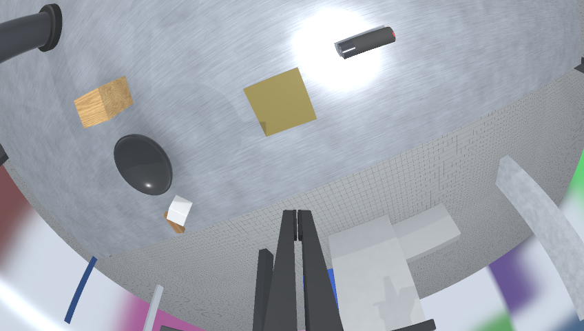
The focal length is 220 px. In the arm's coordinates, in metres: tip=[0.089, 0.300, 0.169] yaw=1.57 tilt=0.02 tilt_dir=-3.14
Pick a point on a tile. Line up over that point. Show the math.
Tile: pixel (281, 102)
Going straight down, the gripper lands at: (291, 108)
Error right in the image ~ -0.014 m
Error up in the image ~ 0.009 m
Image right, in the arm's axes = (cos(yaw), sin(yaw)) = (cos(1.57), sin(1.57)) = (0.001, 1.000)
Image up, in the arm's axes = (-sin(yaw), cos(yaw)) = (-1.000, 0.001)
Move = error right * image right + error up * image up = -0.014 * (0.001, 1.000) + 0.009 * (-1.000, 0.001) = (-0.009, -0.014) m
Target = tip + move = (0.089, 0.300) + (-0.009, -0.014) = (0.080, 0.286) m
Distance to move = sqrt((-0.009)**2 + (-0.014)**2) = 0.017 m
Already lined up (within 0.02 m)? 0.017 < 0.02, so yes
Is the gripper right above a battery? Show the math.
Battery: pixel (366, 42)
Going straight down, the gripper lands at: (291, 108)
Error right in the image ~ 0.082 m
Error up in the image ~ 0.096 m
Image right, in the arm's axes = (cos(yaw), sin(yaw)) = (cos(1.57), sin(1.57)) = (0.001, 1.000)
Image up, in the arm's axes = (-sin(yaw), cos(yaw)) = (-1.000, 0.001)
Move = error right * image right + error up * image up = 0.082 * (0.001, 1.000) + 0.096 * (-1.000, 0.001) = (-0.096, 0.082) m
Target = tip + move = (0.089, 0.300) + (-0.096, 0.082) = (-0.007, 0.382) m
Distance to move = sqrt((-0.096)**2 + 0.082**2) = 0.126 m
Lined up (within 0.02 m)? 0.126 >= 0.02, so no
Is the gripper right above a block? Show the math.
Block: pixel (104, 102)
Going straight down, the gripper lands at: (291, 108)
Error right in the image ~ -0.246 m
Error up in the image ~ 0.043 m
Image right, in the arm's axes = (cos(yaw), sin(yaw)) = (cos(1.57), sin(1.57)) = (0.001, 1.000)
Image up, in the arm's axes = (-sin(yaw), cos(yaw)) = (-1.000, 0.001)
Move = error right * image right + error up * image up = -0.246 * (0.001, 1.000) + 0.043 * (-1.000, 0.001) = (-0.043, -0.246) m
Target = tip + move = (0.089, 0.300) + (-0.043, -0.246) = (0.046, 0.054) m
Distance to move = sqrt((-0.043)**2 + (-0.246)**2) = 0.250 m
Lined up (within 0.02 m)? 0.250 >= 0.02, so no
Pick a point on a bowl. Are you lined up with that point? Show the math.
Bowl: pixel (143, 164)
Going straight down, the gripper lands at: (291, 108)
Error right in the image ~ -0.258 m
Error up in the image ~ -0.092 m
Image right, in the arm's axes = (cos(yaw), sin(yaw)) = (cos(1.57), sin(1.57)) = (0.001, 1.000)
Image up, in the arm's axes = (-sin(yaw), cos(yaw)) = (-1.000, 0.001)
Move = error right * image right + error up * image up = -0.258 * (0.001, 1.000) + (-0.092) * (-1.000, 0.001) = (0.092, -0.258) m
Target = tip + move = (0.089, 0.300) + (0.092, -0.258) = (0.181, 0.042) m
Distance to move = sqrt(0.092**2 + (-0.258)**2) = 0.274 m
Lined up (within 0.02 m)? 0.274 >= 0.02, so no
